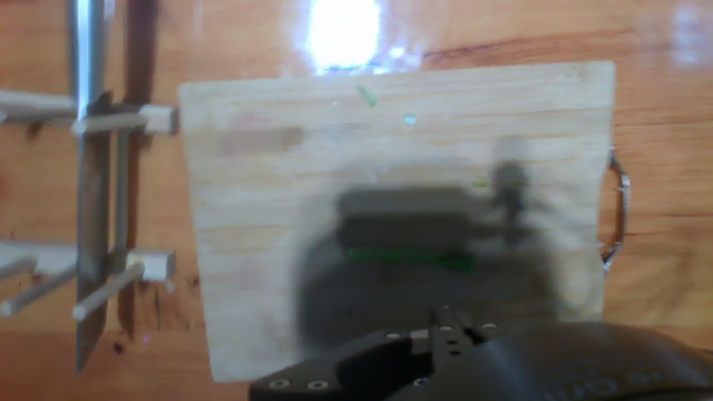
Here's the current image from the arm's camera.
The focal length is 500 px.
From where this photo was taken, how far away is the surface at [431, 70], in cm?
38.3
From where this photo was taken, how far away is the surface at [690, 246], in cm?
43.1
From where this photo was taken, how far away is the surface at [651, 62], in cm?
40.2
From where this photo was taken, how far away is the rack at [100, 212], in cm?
34.5
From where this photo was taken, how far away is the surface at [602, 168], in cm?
40.2
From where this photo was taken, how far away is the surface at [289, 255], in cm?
40.8
